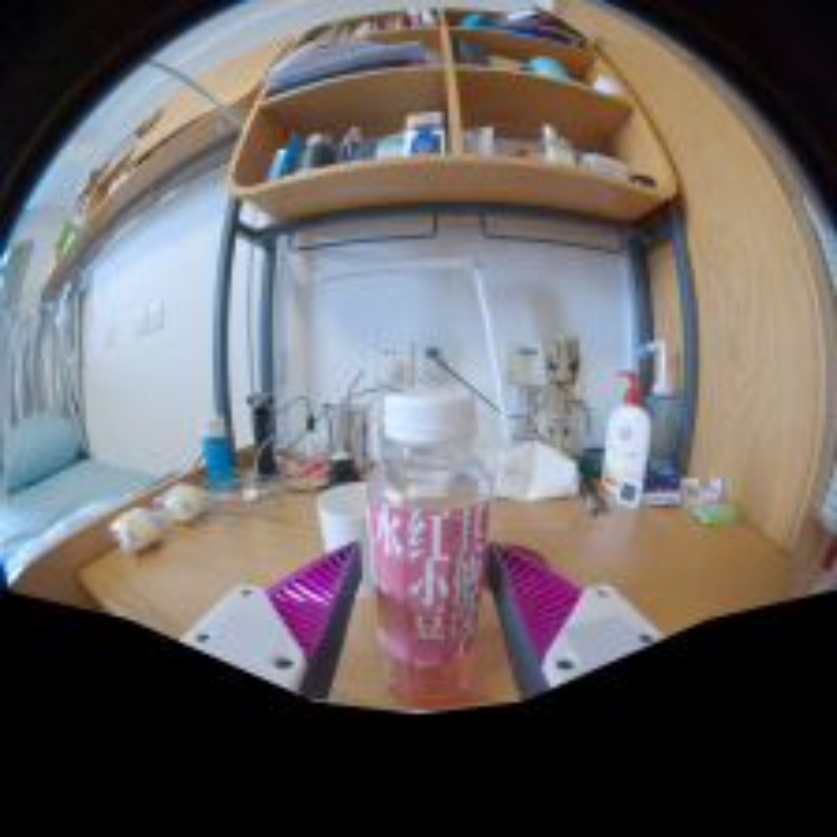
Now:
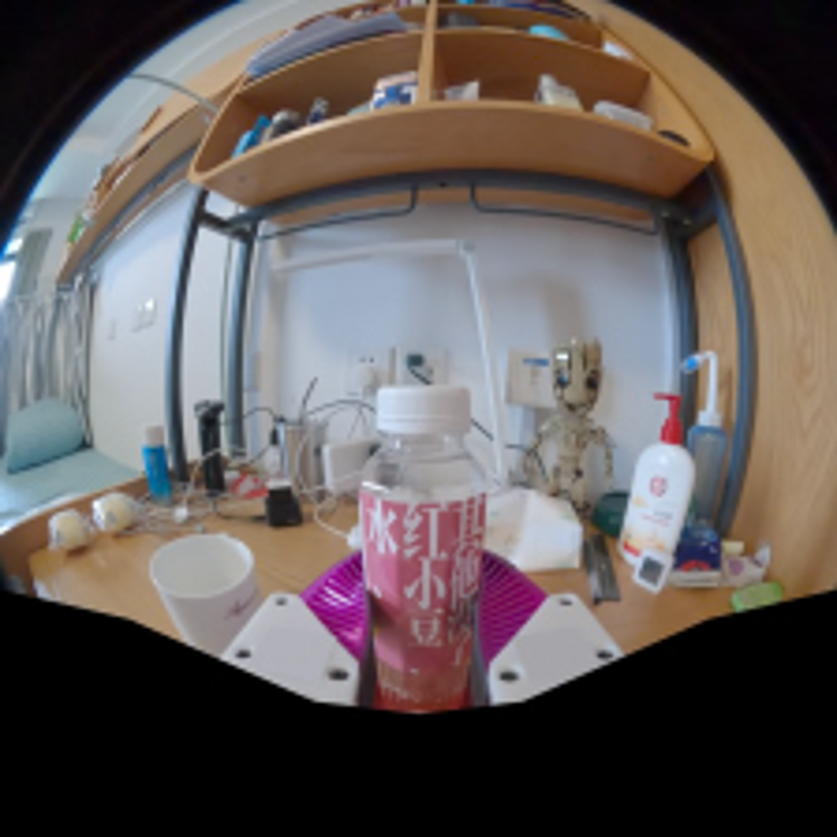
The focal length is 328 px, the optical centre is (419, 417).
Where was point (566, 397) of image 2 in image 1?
[556, 377]
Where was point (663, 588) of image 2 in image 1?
[639, 505]
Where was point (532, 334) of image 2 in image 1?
[523, 330]
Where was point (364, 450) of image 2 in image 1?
hidden
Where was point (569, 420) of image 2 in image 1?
[558, 393]
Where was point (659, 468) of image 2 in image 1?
[625, 422]
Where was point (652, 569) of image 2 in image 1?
[628, 491]
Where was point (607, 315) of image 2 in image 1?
[580, 314]
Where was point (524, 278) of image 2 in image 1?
[516, 286]
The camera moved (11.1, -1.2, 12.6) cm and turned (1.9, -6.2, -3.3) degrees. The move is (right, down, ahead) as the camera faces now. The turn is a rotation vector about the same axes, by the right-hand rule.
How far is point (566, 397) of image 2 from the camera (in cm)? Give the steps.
Same point in image 1: (556, 377)
Lens distortion: too large to triangulate
Depth by eye ≈ 35.3 cm
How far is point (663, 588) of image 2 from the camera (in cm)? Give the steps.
Same point in image 1: (639, 505)
Lens distortion: too large to triangulate
Depth by eye ≈ 22.8 cm
